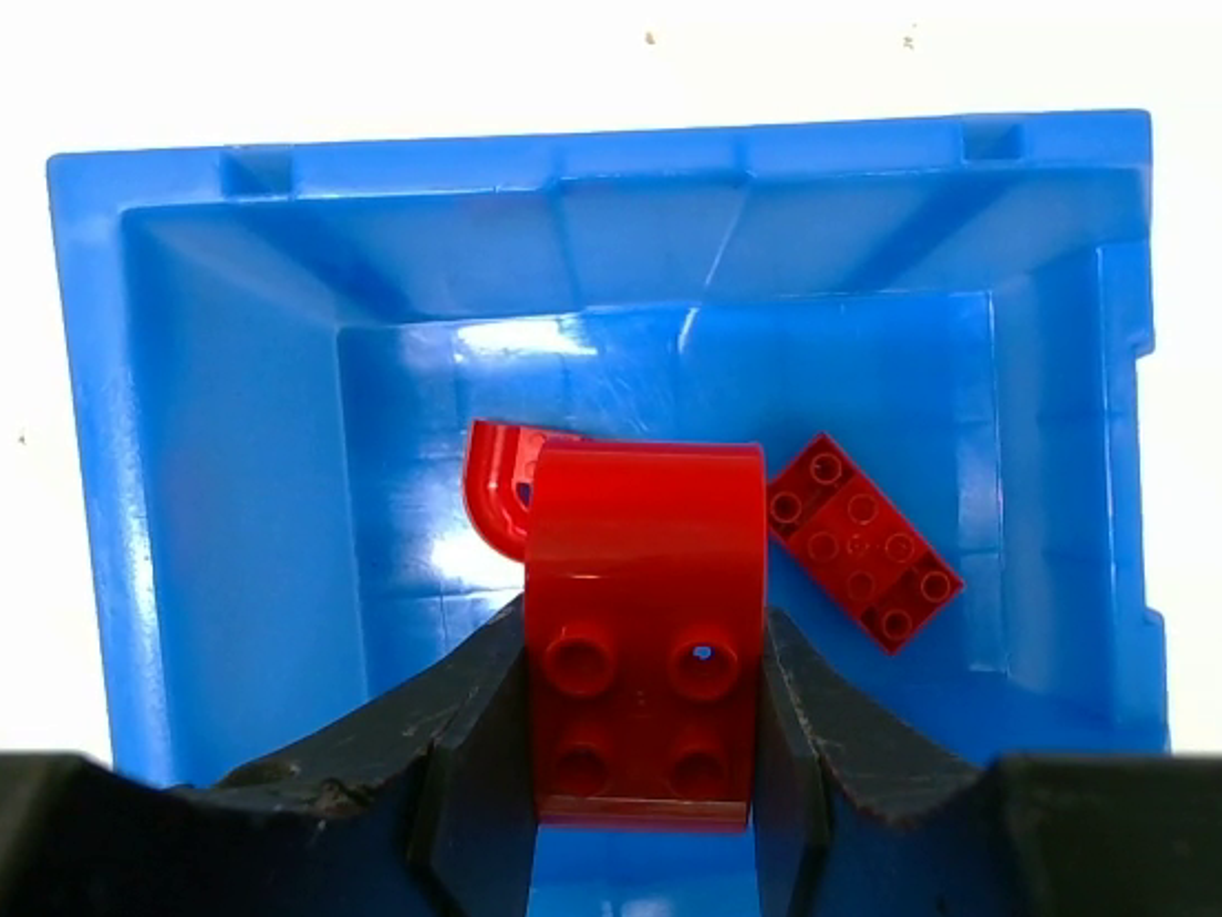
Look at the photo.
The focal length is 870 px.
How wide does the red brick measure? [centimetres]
about 3.2 cm
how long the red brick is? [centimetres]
about 5.5 cm
